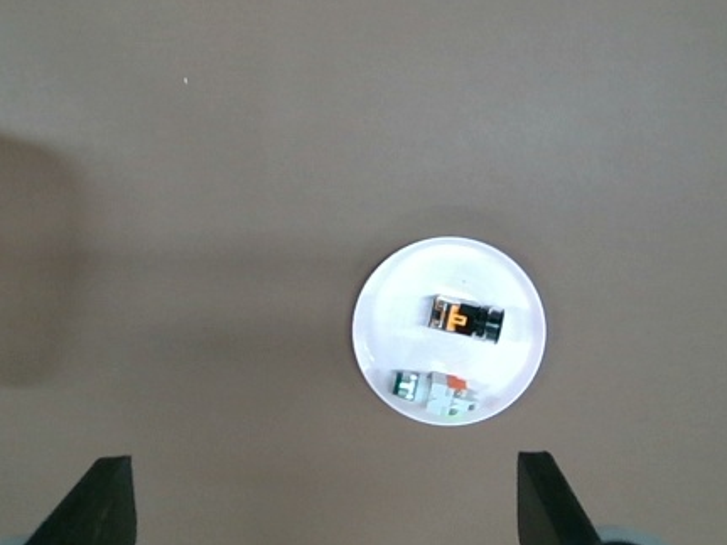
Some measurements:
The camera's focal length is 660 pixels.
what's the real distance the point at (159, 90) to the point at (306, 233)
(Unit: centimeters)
~20.5 centimetres.
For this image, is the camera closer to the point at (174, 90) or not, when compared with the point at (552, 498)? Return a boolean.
False
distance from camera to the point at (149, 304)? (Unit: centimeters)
~67.2 centimetres.
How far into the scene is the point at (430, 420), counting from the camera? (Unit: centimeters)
~64.5 centimetres.
